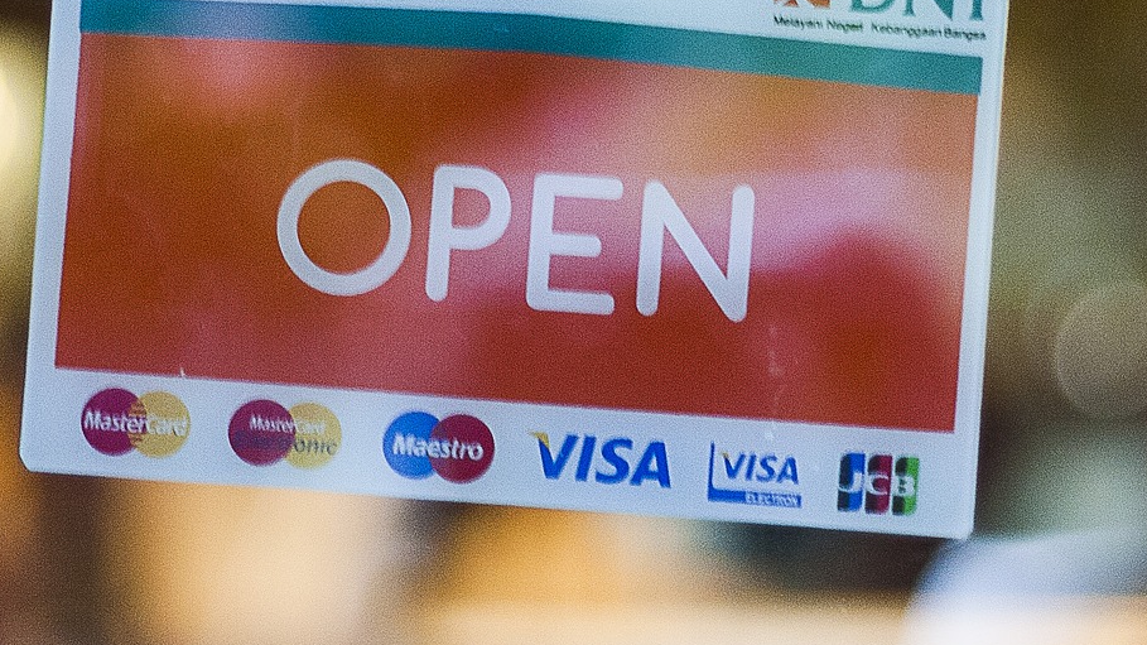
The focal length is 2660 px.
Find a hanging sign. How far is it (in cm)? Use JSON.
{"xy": [516, 205], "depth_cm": 50.5}
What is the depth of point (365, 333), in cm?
50.4
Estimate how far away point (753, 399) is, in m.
0.498
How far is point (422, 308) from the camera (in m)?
0.504
